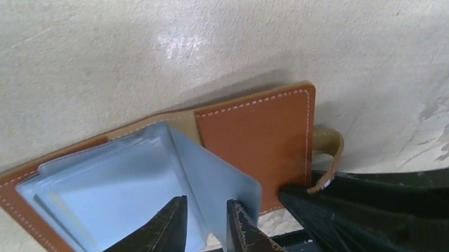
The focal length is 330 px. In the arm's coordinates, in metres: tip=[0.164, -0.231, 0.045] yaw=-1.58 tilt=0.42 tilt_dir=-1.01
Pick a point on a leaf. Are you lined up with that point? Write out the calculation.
Leaf: at (218, 175)
Going straight down, the gripper lands at: (187, 164)
Gap right in the picture: about 0.013 m
Gap up in the picture: about -0.001 m
Picture right, in the arm's axes = (cos(yaw), sin(yaw)) = (cos(-1.58), sin(-1.58)) = (-0.009, -1.000)
Picture up, in the arm's axes = (-sin(yaw), cos(yaw)) = (1.000, -0.009)
Move = gap right * picture right + gap up * picture up = 0.013 * (-0.009, -1.000) + (-0.001) * (1.000, -0.009) = (-0.001, -0.013) m
Goal = tip + move = (0.164, -0.231) + (-0.001, -0.013) = (0.163, -0.244) m
Length of the move = sqrt((-0.001)^2 + (-0.013)^2) = 0.013 m
Lined up (within 0.02 m)? 0.013 < 0.02, so yes
